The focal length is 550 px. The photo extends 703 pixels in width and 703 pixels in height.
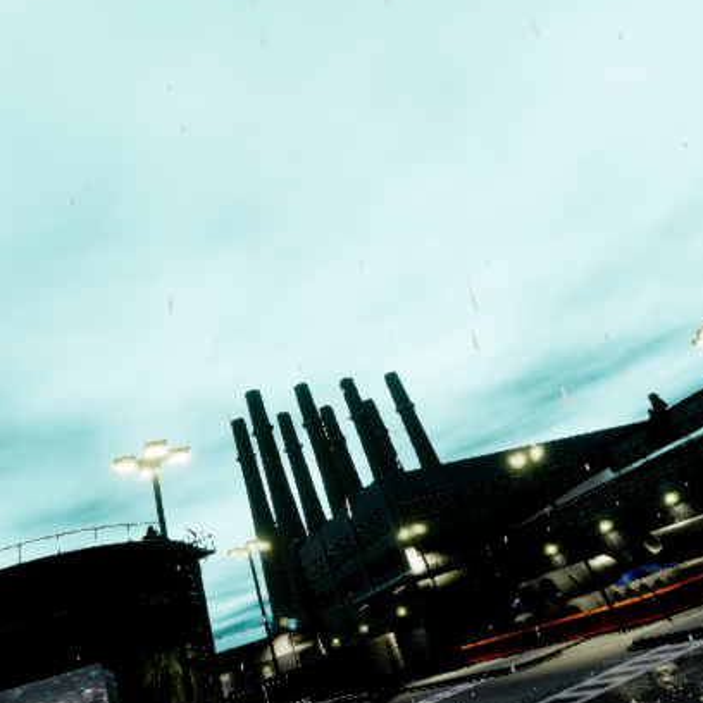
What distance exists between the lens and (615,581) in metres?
42.0

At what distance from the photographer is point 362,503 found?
184ft

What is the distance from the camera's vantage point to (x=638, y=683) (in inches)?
801

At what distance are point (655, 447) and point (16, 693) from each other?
46.1 m

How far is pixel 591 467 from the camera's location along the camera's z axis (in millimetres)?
64615

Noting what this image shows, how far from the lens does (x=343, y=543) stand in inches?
2382

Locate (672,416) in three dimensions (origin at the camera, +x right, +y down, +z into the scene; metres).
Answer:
(21.70, 3.98, 42.99)

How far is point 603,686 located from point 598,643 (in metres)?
12.8

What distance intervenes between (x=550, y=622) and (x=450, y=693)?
8.13 meters

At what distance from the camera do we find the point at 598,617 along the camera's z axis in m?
35.6

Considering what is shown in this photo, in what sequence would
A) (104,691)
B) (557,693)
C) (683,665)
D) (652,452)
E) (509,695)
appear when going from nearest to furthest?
(104,691) < (683,665) < (557,693) < (509,695) < (652,452)

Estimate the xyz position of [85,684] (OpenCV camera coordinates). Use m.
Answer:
(-2.68, 3.23, 5.51)

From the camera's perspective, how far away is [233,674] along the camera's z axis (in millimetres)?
83641

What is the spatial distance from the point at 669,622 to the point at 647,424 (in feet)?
57.7

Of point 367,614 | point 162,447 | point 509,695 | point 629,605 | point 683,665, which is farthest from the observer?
point 367,614

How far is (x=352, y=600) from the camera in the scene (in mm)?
59891

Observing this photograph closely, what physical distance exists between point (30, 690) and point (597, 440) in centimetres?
6843

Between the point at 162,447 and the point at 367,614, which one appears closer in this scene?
the point at 162,447

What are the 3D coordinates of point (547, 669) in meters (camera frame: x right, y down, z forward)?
(9.10, 15.28, 31.00)

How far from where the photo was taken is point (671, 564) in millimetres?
39694

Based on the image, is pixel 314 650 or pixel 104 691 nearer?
pixel 104 691

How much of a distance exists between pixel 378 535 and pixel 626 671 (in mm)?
32406

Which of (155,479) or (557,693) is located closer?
(155,479)
